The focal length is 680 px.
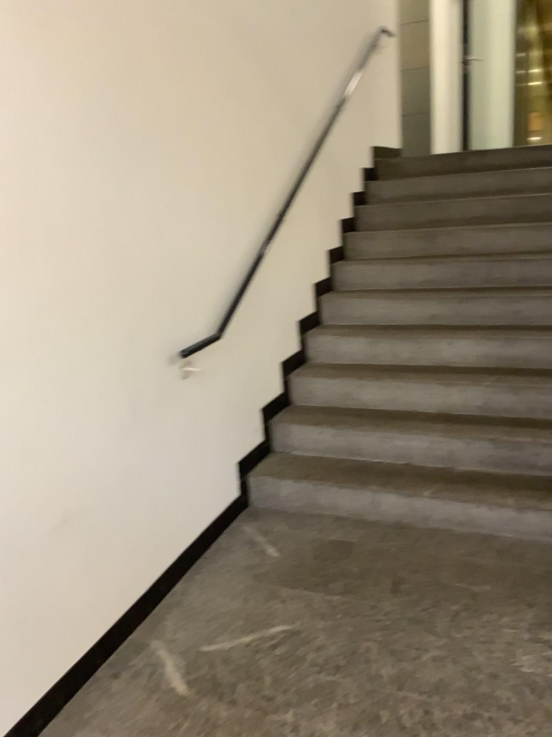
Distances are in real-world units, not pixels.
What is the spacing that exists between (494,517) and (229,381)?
125cm

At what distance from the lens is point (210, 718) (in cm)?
192

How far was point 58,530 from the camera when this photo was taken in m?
1.98

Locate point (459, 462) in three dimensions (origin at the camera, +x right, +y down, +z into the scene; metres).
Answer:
(0.81, 0.42, 3.03)

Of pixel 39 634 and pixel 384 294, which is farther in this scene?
pixel 384 294

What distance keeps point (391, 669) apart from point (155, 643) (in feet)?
2.52

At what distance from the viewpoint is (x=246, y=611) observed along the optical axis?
2.40 m

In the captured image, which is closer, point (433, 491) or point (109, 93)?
point (109, 93)

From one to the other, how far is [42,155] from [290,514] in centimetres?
187

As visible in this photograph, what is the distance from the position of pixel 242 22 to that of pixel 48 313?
1.83 m

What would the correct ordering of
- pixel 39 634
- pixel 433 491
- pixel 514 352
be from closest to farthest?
pixel 39 634
pixel 433 491
pixel 514 352

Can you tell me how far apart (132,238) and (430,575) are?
64.0 inches

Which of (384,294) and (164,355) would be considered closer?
(164,355)

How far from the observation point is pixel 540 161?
486cm

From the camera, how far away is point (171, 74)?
8.15 feet

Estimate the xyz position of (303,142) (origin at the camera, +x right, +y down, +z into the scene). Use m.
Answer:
(0.15, -1.25, 3.80)

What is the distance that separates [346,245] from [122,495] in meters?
2.93

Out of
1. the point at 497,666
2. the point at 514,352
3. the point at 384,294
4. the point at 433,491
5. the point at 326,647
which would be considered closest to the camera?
the point at 497,666

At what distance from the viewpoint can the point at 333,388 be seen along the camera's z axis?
3.59 meters

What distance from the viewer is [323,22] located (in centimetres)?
402

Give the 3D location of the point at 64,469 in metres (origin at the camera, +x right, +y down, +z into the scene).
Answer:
(-0.62, 0.30, 2.00)

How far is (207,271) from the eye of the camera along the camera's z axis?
2798mm

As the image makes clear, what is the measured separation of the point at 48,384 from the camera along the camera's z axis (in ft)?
6.30
